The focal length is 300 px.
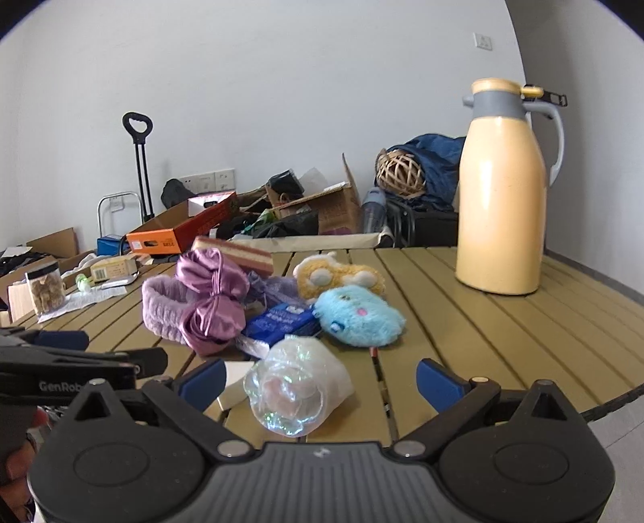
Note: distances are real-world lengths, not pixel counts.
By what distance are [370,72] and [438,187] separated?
0.59m

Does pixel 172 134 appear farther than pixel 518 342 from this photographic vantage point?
Yes

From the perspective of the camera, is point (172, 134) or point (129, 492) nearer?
point (129, 492)

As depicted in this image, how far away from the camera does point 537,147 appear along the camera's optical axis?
310 millimetres

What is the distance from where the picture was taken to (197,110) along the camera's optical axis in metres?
1.05

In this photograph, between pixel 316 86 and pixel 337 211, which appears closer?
pixel 337 211

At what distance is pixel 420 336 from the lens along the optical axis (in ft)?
0.96

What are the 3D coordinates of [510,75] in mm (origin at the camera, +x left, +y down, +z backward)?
(-906, -1042, -954)

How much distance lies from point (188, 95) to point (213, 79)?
0.13 metres

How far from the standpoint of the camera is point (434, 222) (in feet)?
2.73

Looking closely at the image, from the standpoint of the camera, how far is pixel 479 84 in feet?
1.03

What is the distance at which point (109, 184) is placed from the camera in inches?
44.80

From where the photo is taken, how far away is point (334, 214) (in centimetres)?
81.1

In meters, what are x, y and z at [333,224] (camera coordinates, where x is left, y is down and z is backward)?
(-0.025, -0.179, -0.813)

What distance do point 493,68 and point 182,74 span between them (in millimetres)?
1444

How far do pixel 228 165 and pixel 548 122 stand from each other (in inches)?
94.32

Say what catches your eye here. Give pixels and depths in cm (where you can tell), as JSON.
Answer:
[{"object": "crumpled clear wrapper", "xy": [296, 388]}, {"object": "white wedge", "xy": [236, 382], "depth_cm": 21.0}, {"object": "cream jug", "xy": [503, 205], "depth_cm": 33.6}, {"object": "yellow plush", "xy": [338, 278], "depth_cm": 34.5}, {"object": "blue plush", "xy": [360, 318], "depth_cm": 26.4}, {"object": "blue packet", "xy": [280, 322], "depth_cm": 28.7}]

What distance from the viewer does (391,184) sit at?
1029 millimetres
